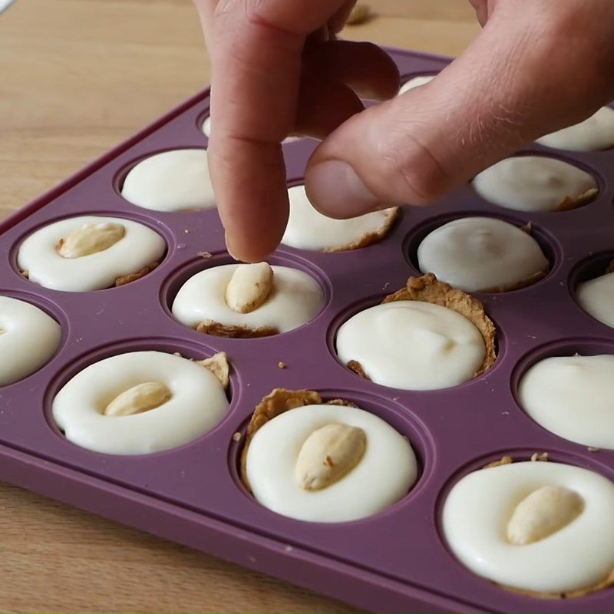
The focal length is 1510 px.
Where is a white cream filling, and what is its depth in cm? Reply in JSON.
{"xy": [145, 426], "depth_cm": 37.4}
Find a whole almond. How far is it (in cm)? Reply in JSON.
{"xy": [543, 514], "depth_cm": 34.4}
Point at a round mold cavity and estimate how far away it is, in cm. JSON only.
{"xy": [378, 410], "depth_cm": 38.7}
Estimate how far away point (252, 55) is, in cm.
38.9
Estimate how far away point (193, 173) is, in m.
0.485
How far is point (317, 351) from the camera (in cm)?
40.2
